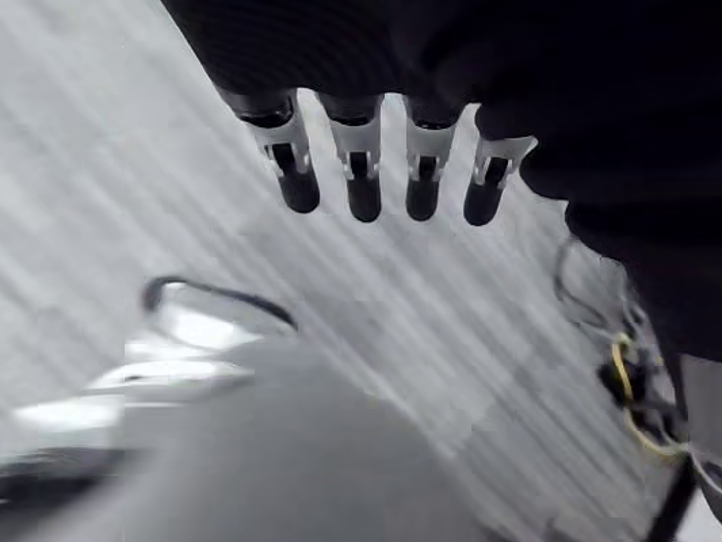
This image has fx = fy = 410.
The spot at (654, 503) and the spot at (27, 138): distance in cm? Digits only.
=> 128.4
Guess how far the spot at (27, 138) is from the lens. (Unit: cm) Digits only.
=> 57.7
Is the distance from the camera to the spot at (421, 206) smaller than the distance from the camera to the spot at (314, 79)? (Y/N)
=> N
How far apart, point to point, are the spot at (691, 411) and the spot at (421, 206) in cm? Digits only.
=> 13.2
